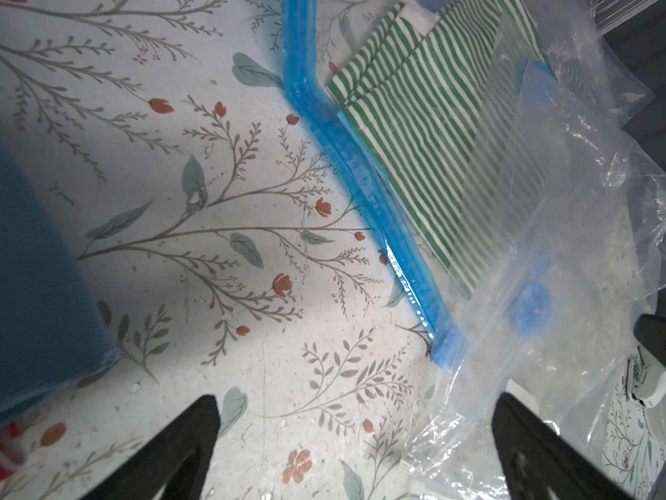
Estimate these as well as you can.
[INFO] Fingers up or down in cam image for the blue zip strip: Up
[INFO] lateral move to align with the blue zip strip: Right 0.003 metres
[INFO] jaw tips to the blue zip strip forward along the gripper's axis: 0.130 metres
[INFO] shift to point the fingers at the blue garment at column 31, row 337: Left 0.094 metres / up 0.030 metres
